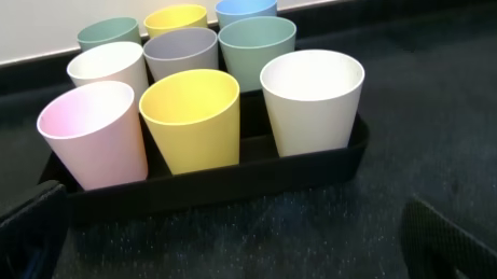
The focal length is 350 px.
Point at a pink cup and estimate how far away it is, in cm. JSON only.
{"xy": [111, 148], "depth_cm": 25.6}
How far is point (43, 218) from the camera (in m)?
0.09
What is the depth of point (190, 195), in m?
0.27
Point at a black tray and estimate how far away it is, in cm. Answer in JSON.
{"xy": [267, 175], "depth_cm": 26.4}
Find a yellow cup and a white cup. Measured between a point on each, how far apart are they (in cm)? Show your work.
Yellow cup: pixel (191, 101), depth ≈ 29.2 cm
White cup: pixel (311, 79), depth ≈ 28.1 cm
Offset across the image ≈ 9.9 cm
Depth offset = 29.2 − 28.1 = 1.1 cm
Distance = √(offset across the image² + depth offset²) = √(9.9² + 1.1²) = 10.0 cm
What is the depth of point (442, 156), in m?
0.29
